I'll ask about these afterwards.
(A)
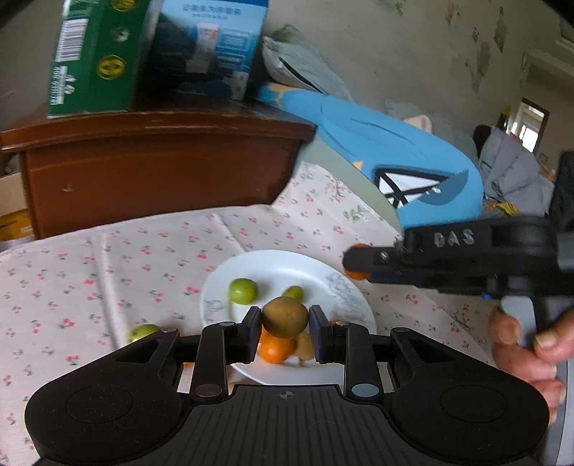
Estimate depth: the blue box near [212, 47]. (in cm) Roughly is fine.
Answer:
43 centimetres.
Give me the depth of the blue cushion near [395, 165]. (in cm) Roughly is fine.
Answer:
34 centimetres.
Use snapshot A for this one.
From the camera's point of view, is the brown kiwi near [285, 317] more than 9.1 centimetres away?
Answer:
Yes.
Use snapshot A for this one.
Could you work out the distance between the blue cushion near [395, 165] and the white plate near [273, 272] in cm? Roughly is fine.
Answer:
22 centimetres.
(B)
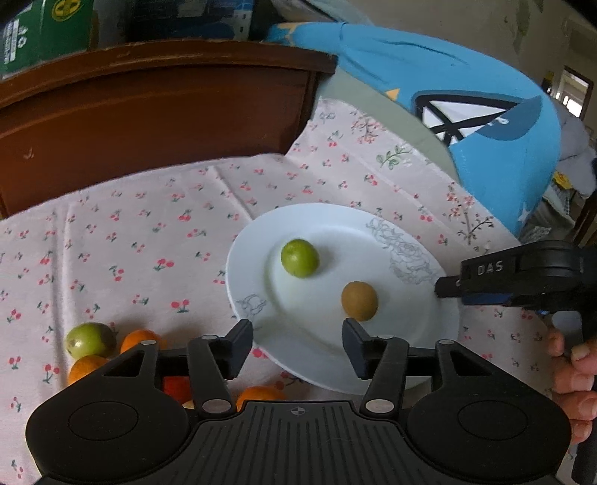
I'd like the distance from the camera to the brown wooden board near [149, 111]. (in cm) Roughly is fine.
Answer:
25 centimetres.
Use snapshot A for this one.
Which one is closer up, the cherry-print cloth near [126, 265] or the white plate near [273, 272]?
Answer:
The cherry-print cloth.
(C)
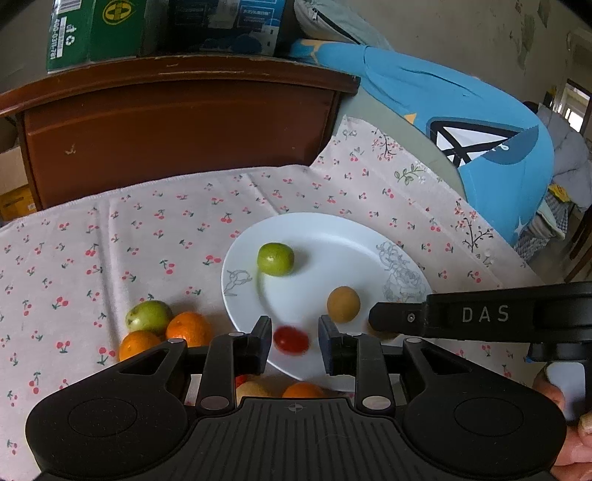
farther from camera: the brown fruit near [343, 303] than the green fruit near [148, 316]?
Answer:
Yes.
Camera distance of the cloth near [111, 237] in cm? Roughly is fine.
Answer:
24 centimetres.
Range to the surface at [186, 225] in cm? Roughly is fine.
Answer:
28 centimetres.
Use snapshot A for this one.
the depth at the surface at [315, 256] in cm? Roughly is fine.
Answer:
41 centimetres.
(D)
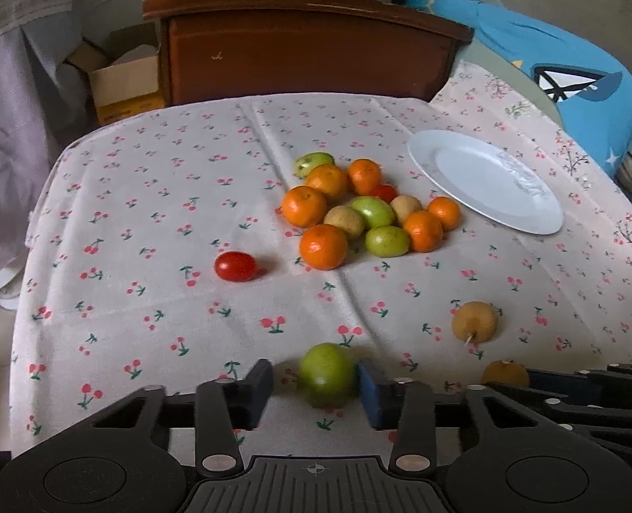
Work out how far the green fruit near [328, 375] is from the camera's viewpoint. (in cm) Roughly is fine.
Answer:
14 centimetres.
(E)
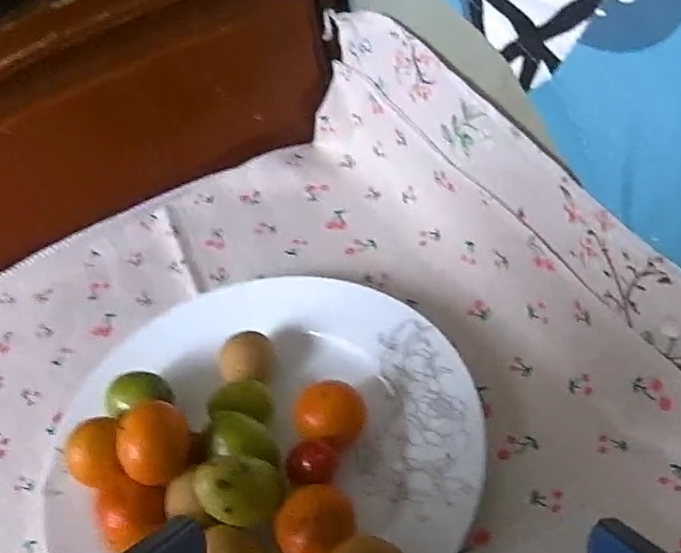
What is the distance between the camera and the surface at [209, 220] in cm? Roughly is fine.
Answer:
41 centimetres.
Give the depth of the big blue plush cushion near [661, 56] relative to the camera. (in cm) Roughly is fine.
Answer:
17 centimetres.
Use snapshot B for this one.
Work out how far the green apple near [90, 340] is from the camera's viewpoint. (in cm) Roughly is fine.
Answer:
13 centimetres.
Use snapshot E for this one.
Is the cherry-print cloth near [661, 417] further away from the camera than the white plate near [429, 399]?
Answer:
No.
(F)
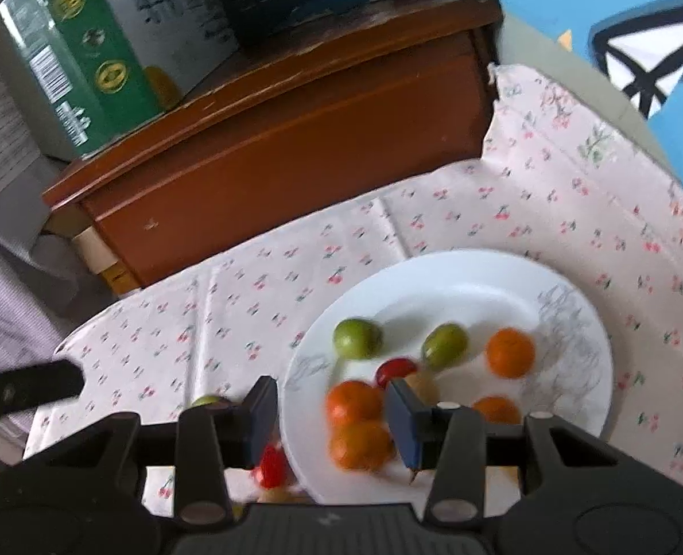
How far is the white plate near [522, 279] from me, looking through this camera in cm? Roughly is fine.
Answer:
27 centimetres.
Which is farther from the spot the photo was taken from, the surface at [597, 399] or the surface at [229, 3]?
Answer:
The surface at [229, 3].
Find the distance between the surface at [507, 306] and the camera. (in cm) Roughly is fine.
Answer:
27 centimetres.
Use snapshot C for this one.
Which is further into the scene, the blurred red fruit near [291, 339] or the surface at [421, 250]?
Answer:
The surface at [421, 250].
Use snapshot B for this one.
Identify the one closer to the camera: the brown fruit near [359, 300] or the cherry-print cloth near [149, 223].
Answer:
The brown fruit.
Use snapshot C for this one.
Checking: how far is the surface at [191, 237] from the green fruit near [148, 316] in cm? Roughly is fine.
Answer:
11 centimetres.
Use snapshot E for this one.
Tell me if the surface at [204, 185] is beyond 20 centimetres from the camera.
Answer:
Yes.
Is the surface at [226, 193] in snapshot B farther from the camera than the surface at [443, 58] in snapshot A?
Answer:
No.
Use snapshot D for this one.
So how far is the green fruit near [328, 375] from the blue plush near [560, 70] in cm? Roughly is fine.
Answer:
46 centimetres.
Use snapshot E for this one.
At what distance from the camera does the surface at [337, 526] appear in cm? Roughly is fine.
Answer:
22 centimetres.
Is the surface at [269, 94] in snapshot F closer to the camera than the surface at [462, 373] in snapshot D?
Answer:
No.
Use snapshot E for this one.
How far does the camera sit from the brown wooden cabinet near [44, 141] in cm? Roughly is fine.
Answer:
38 centimetres.
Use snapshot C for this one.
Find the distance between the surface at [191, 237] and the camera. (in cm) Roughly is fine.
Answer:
27 centimetres.
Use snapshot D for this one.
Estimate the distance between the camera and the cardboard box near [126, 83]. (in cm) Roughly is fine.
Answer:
44 centimetres.
